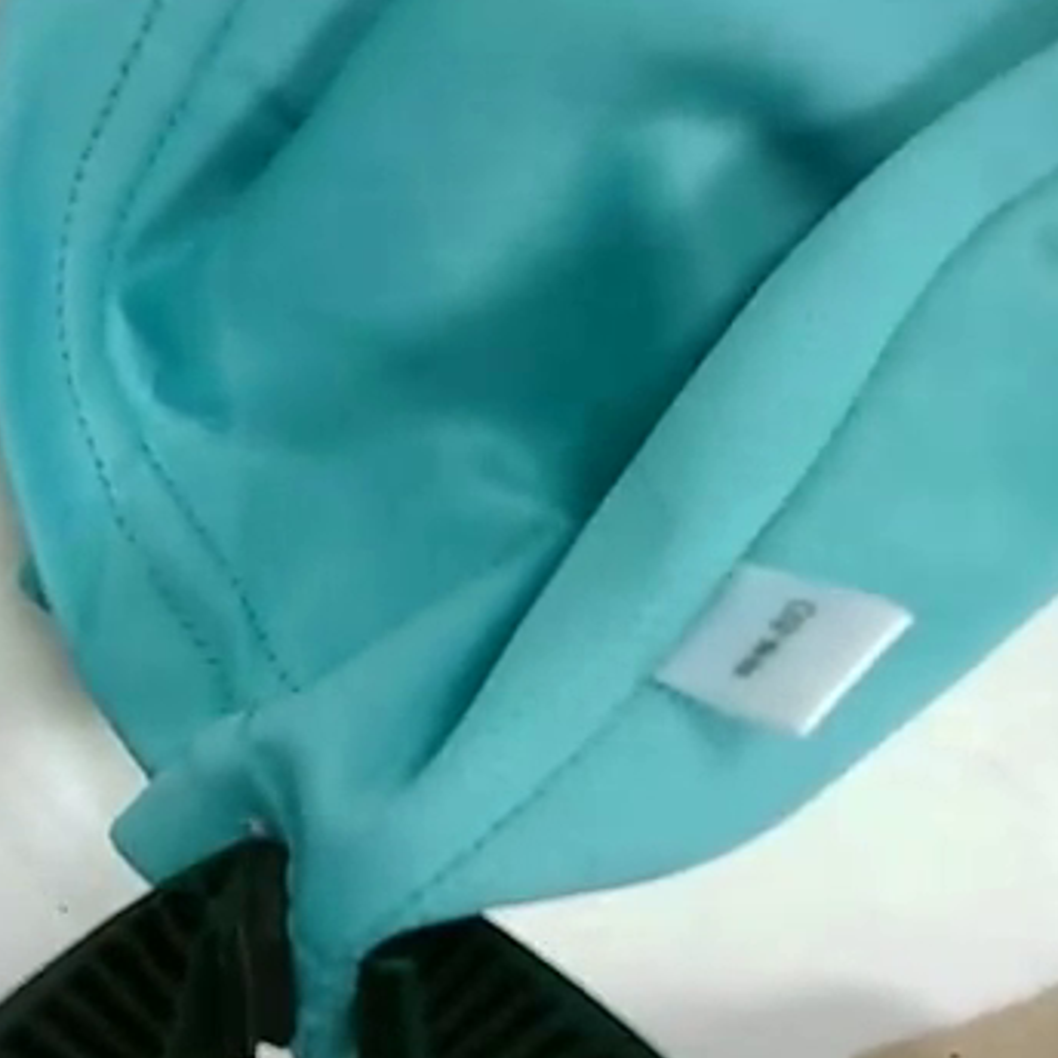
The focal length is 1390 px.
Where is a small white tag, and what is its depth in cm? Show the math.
Pixel: (773, 632)
Endpoints: (734, 716), (831, 585)
Size in pixels = √((831 - 734)² + (716 - 585)²) = 163 px
True size ≈ 1.7 cm
Distance from the camera = focal length · true size / size in pixels = 1390 · 1.7 / 163 = 14.5 cm
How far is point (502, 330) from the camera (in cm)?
14.2
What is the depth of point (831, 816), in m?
0.188
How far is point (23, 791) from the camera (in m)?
0.175
